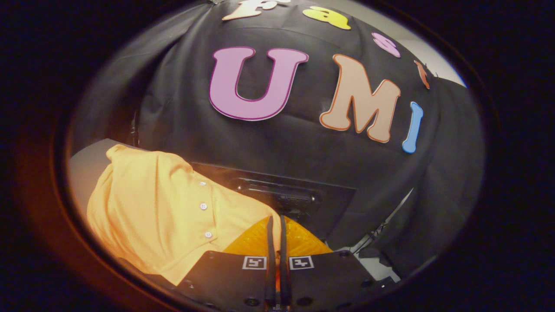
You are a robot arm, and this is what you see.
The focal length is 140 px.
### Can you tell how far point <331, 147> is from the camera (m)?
0.438 meters

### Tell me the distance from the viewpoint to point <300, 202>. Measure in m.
0.261 meters

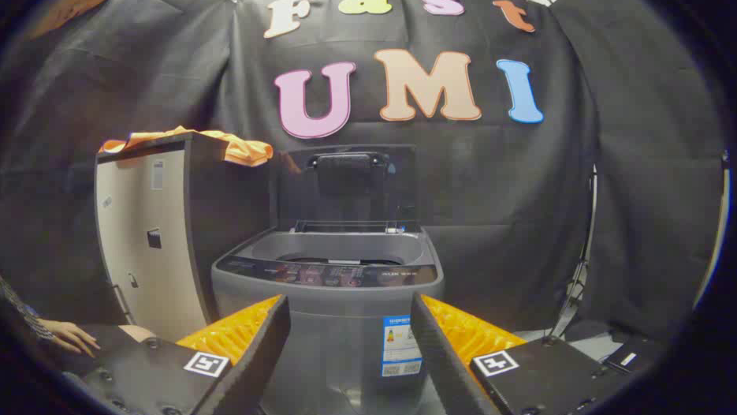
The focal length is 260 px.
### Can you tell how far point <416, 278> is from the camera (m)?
0.353 meters

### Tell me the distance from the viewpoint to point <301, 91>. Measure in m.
0.780 meters

